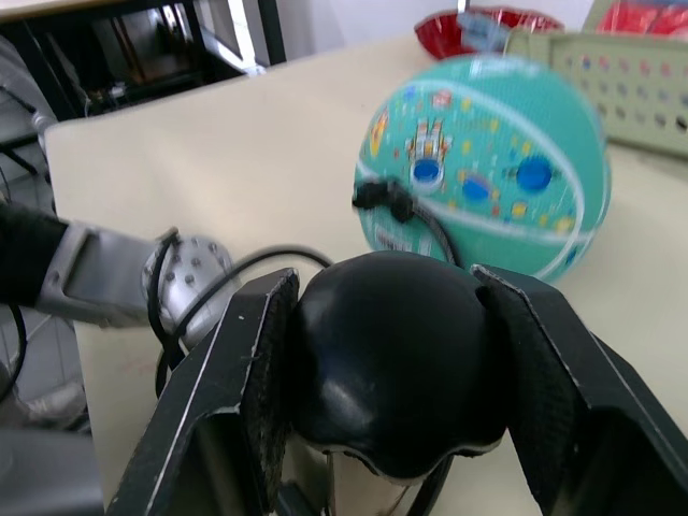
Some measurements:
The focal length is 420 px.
From the camera, the surface at (612,57) is more distant than the surface at (443,201) by 18.8 cm.
The distance between the lens and the black T-handle at (395,361) is 7.0 cm.
The distance of the surface at (251,341) from the black T-handle at (395,361) is about 2.4 cm.
Between the surface at (443,201) and the surface at (91,254), the distance is 21.3 cm.
The camera is separated from the surface at (55,306) by 24.6 cm.
Between the surface at (512,349) and the surface at (612,57), the distance is 45.5 cm.
